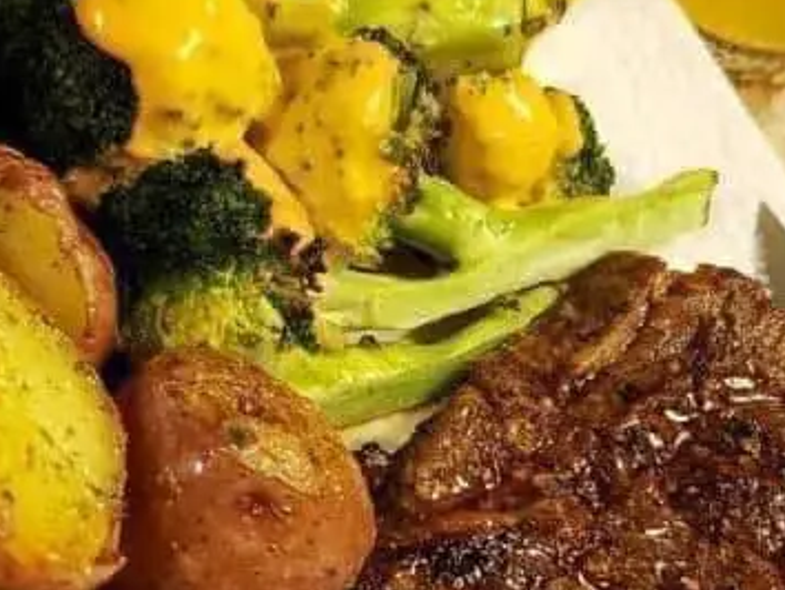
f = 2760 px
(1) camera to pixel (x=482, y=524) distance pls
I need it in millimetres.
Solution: 441 mm
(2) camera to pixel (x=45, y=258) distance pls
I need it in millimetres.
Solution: 408 mm
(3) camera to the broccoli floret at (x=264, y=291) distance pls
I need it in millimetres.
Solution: 448 mm
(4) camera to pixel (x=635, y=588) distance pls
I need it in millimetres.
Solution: 444 mm
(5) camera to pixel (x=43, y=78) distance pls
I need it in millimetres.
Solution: 436 mm
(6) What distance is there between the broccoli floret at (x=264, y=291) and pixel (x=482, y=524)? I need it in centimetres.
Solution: 5.2 cm
